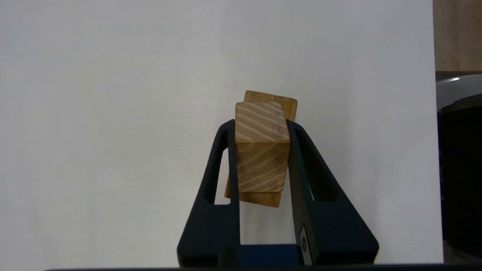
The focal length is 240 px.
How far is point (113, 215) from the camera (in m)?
0.165
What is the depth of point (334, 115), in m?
0.179
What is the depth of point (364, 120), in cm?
17.8
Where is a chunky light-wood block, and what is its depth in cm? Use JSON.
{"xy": [261, 134], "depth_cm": 11.6}
